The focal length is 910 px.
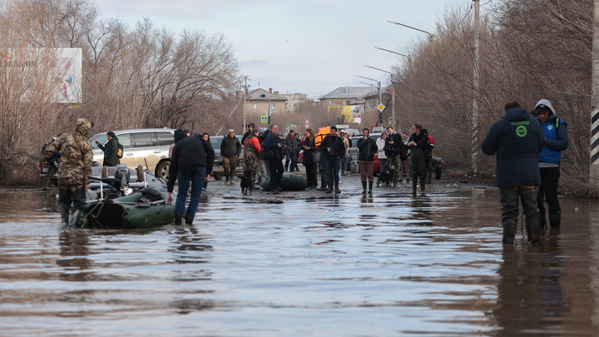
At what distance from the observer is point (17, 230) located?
14.4 metres

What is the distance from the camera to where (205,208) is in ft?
64.0

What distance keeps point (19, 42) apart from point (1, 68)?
4.38ft

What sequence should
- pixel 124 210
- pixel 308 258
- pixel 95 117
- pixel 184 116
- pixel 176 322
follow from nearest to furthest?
1. pixel 176 322
2. pixel 308 258
3. pixel 124 210
4. pixel 95 117
5. pixel 184 116

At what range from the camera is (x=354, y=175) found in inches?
1542

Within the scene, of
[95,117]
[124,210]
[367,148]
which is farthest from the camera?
[95,117]

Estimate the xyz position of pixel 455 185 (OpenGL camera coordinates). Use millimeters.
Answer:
(5031, -537, -29188)

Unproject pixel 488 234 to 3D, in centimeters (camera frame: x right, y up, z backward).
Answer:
(279, -97, -1334)

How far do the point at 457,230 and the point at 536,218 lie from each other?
250cm

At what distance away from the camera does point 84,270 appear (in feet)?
31.3

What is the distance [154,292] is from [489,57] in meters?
21.8

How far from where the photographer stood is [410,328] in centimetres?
650

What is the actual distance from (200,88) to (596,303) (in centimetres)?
6171

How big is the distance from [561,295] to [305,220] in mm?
8666

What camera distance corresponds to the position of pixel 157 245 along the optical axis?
12.1 metres

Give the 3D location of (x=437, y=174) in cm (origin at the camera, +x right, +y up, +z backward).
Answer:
(521, -22, -3425)

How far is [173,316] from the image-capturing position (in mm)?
6922

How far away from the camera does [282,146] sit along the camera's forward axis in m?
24.6

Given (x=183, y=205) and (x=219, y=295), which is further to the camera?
(x=183, y=205)

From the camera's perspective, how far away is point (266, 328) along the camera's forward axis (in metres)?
6.50

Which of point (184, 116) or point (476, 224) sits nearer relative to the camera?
point (476, 224)

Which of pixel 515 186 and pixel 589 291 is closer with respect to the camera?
pixel 589 291

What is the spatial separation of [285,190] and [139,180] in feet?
31.8
